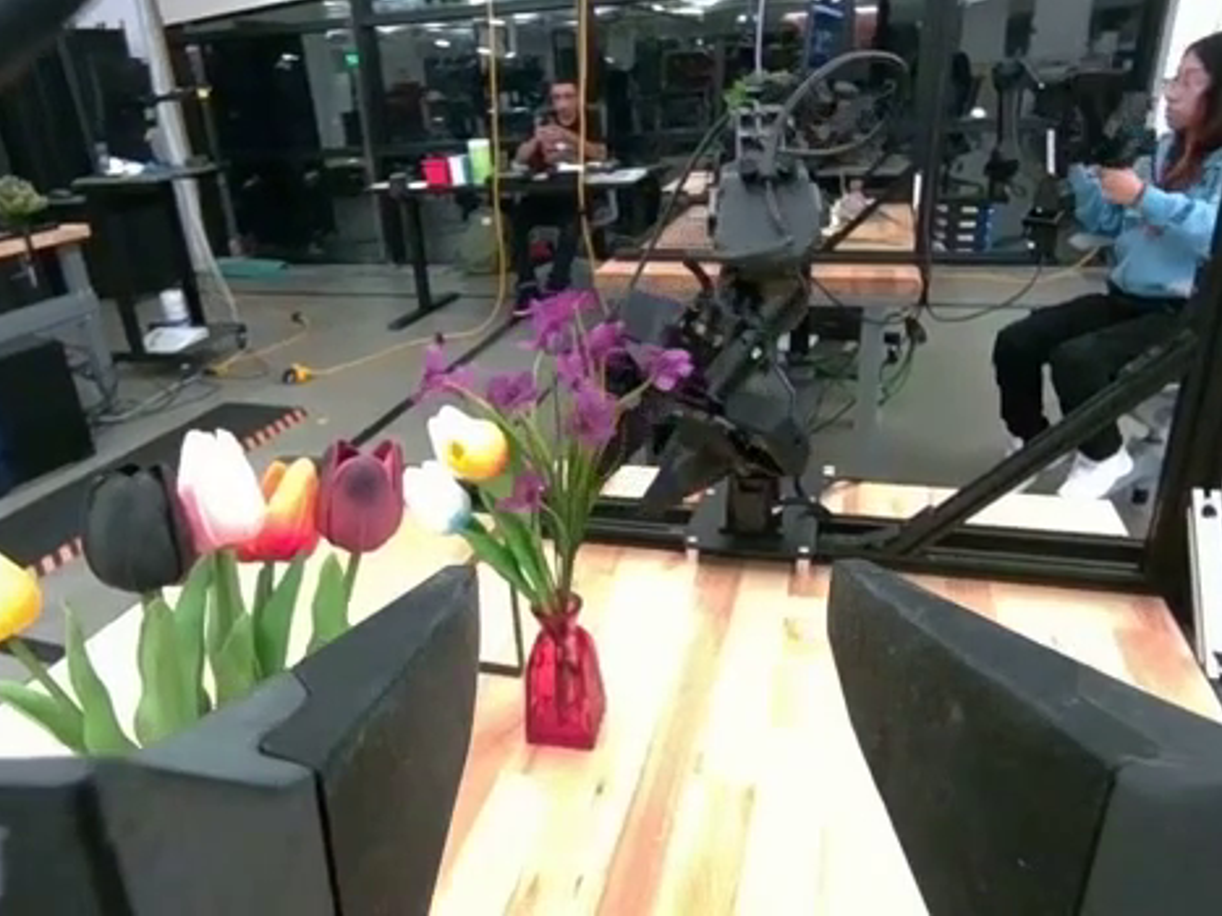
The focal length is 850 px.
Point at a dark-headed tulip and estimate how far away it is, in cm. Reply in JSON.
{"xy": [139, 548], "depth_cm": 29.3}
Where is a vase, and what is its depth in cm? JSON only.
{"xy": [563, 666], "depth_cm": 60.8}
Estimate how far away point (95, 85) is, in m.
3.82
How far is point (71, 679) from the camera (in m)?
0.33
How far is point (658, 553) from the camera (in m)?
0.88
